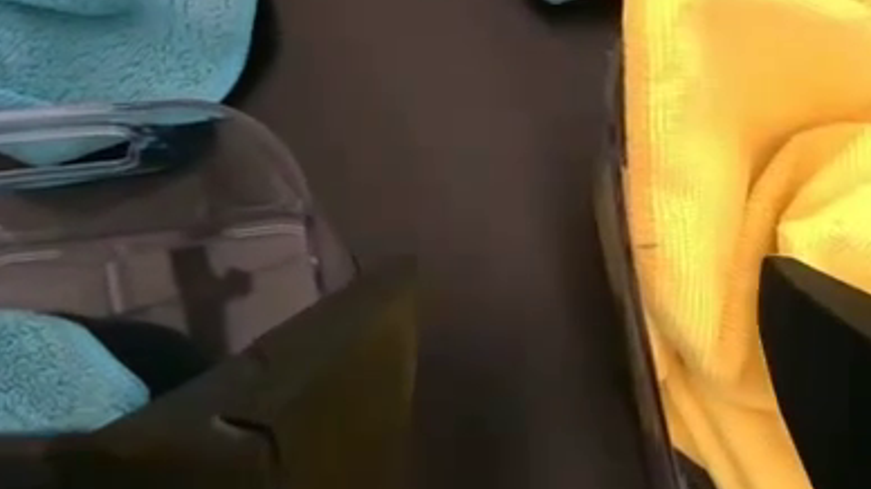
### Which way is the yellow towel @ x=818, y=178 from the fingertips, left or right, and how far (m)? No need to be exact. Count right as positive.
0.07

### Tell me whether the jaws would still fall short of the yellow towel @ x=818, y=178 once pushed 0.07 m along their axis.
yes

